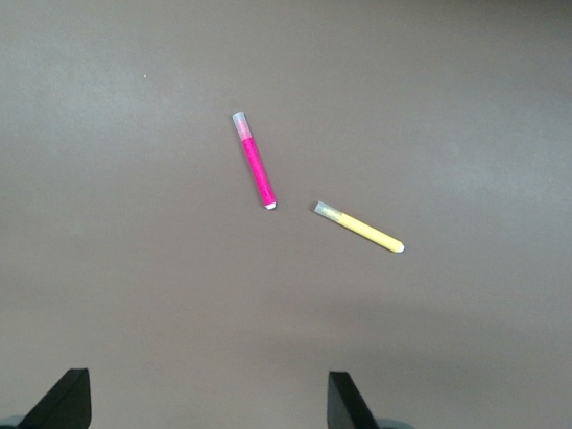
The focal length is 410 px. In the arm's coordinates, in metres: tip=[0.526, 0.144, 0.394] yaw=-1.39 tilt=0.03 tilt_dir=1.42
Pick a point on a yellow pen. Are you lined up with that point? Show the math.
Yellow pen: at (323, 209)
Spot straight below the gripper: (239, 247)
Offset right in the image ≈ 0.114 m
Offset up in the image ≈ 0.051 m
Image right, in the arm's axes = (cos(yaw), sin(yaw)) = (cos(-1.39), sin(-1.39)) = (0.180, -0.984)
Image up, in the arm's axes = (-sin(yaw), cos(yaw)) = (0.984, 0.180)
Move = offset right × image right + offset up × image up = 0.114 × (0.180, -0.984) + 0.051 × (0.984, 0.180) = (0.071, -0.103) m
Target = tip + move = (0.526, 0.144) + (0.071, -0.103) = (0.597, 0.041) m
Length of the move = √(0.071² + (-0.103)²) = 0.125 m
Lined up (within 0.02 m)? 0.125 ≥ 0.02, so no
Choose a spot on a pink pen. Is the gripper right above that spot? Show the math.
Pink pen: at (255, 162)
Spot straight below the gripper: (239, 247)
Offset right in the image ≈ 0.023 m
Offset up in the image ≈ 0.115 m
Image right, in the arm's axes = (cos(yaw), sin(yaw)) = (cos(-1.39), sin(-1.39)) = (0.180, -0.984)
Image up, in the arm's axes = (-sin(yaw), cos(yaw)) = (0.984, 0.180)
Move = offset right × image right + offset up × image up = 0.023 × (0.180, -0.984) + 0.115 × (0.984, 0.180) = (0.117, -0.002) m
Target = tip + move = (0.526, 0.144) + (0.117, -0.002) = (0.643, 0.142) m
Length of the move = √(0.117² + (-0.002)²) = 0.117 m
Lined up (within 0.02 m)? 0.117 ≥ 0.02, so no
